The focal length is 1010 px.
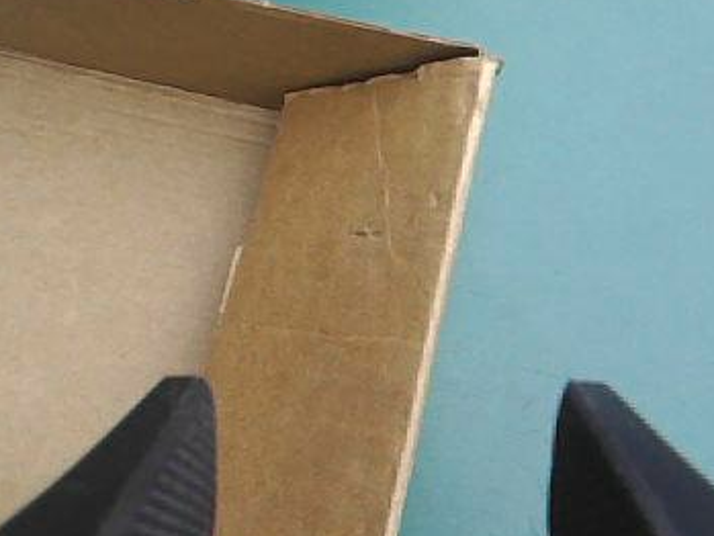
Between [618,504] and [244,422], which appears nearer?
[618,504]

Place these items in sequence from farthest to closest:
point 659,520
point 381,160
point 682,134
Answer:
point 682,134
point 381,160
point 659,520

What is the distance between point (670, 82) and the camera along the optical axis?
410 millimetres

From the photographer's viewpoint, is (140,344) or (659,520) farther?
(140,344)

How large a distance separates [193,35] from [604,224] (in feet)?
0.576

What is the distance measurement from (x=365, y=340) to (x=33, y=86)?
0.193 meters

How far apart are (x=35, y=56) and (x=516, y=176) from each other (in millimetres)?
200

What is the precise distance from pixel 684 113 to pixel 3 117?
0.274m

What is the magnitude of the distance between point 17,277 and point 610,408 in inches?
12.60

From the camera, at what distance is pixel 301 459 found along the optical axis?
31.2cm

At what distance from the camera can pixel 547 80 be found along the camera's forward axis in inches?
16.18

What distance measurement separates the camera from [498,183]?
1.322 ft

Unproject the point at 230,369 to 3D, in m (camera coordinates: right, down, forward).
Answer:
(-0.045, 0.035, 0.360)

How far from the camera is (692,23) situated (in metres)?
0.415

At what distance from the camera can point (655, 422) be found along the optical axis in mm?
385

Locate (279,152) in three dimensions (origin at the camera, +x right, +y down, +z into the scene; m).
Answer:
(-0.029, -0.043, 0.375)

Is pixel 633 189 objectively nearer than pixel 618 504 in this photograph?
No

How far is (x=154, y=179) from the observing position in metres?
0.400

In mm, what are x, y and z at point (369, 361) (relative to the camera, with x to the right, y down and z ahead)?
(4, 27, 299)

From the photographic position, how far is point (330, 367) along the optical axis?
1.024 feet

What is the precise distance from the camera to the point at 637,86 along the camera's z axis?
1.344ft

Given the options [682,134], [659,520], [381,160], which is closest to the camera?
[659,520]

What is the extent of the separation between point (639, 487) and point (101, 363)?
316mm
